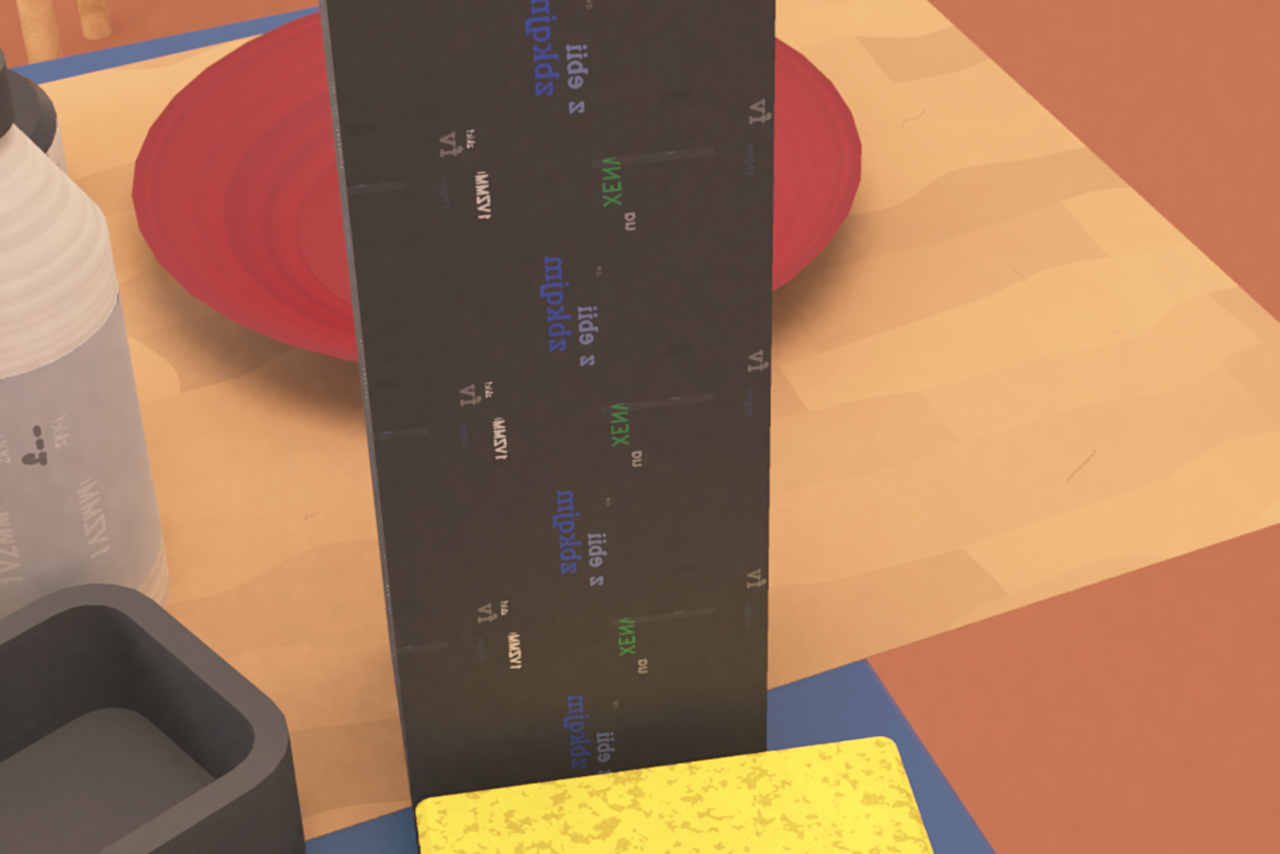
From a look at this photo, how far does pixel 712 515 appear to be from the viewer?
50.2 centimetres

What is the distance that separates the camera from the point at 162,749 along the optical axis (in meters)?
0.571

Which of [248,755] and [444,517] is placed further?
[248,755]

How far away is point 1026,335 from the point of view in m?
0.690

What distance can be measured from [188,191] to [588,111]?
0.302 m

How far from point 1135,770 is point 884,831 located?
1290 mm

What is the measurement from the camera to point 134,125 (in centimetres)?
78.4

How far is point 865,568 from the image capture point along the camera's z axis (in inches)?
24.34

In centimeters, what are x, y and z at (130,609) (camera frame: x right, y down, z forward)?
(-11.0, 3.9, 56.1)

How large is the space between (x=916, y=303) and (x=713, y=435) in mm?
224

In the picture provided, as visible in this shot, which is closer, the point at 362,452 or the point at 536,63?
the point at 536,63

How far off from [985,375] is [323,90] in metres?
0.224

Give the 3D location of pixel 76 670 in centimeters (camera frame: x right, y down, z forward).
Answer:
(-12.4, 5.4, 57.2)

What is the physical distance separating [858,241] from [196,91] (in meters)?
0.196

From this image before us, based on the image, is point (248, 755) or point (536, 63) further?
point (248, 755)

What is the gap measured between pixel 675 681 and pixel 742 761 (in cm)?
2.1

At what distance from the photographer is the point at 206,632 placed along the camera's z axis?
1.987 feet

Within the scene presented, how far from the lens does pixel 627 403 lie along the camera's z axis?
0.482 meters

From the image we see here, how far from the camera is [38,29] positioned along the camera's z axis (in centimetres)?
213.3

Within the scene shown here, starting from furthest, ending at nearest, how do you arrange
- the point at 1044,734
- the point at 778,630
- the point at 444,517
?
the point at 1044,734, the point at 778,630, the point at 444,517

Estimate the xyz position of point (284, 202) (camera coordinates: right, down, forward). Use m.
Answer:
(-0.101, -0.064, 0.738)

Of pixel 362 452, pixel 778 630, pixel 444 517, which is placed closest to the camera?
pixel 444 517

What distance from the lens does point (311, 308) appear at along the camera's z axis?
0.691 metres
